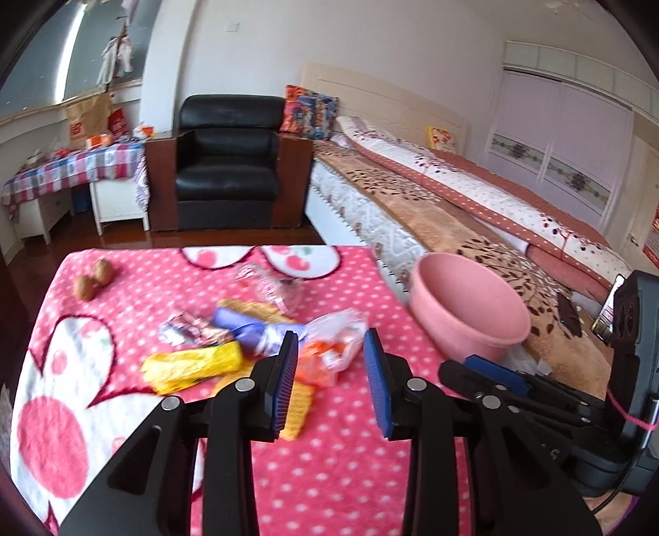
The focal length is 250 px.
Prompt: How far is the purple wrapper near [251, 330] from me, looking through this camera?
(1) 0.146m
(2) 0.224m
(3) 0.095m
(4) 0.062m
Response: (2) 0.224m

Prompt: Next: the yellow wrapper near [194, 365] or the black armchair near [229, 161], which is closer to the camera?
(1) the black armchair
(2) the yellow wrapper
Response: (2) the yellow wrapper

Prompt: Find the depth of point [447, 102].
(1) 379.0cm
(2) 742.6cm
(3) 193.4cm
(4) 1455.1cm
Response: (3) 193.4cm

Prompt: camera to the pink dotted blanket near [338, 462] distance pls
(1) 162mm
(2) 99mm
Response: (1) 162mm

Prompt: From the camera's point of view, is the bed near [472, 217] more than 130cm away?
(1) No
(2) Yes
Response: (1) No

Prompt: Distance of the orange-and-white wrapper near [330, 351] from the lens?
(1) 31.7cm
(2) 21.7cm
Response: (2) 21.7cm

